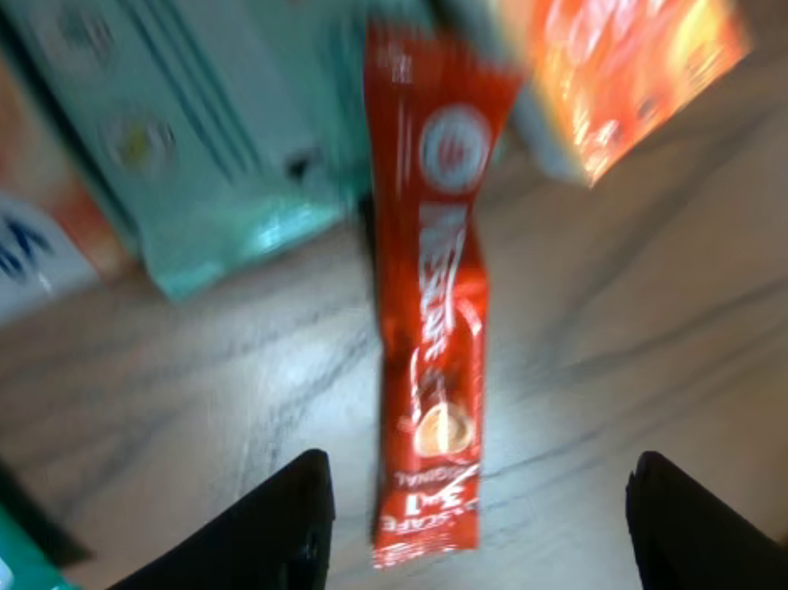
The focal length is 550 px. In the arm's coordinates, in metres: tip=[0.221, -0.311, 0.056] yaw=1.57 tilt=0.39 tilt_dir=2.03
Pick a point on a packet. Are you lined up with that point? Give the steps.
Packet: at (441, 96)
Going straight down, the gripper lands at: (402, 360)
Offset right in the image ≈ 0.007 m
Offset up in the image ≈ 0.066 m
Image right, in the arm's axes = (cos(yaw), sin(yaw)) = (cos(1.57), sin(1.57)) = (0.001, 1.000)
Image up, in the arm's axes = (-sin(yaw), cos(yaw)) = (-1.000, 0.001)
Move = offset right * image right + offset up * image up = 0.007 * (0.001, 1.000) + 0.066 * (-1.000, 0.001) = (-0.066, 0.007) m
Target = tip + move = (0.221, -0.311) + (-0.066, 0.007) = (0.155, -0.304) m
Distance to move = sqrt((-0.066)^2 + 0.007^2) = 0.066 m
Lined up (within 0.02 m)? 0.066 >= 0.02, so no
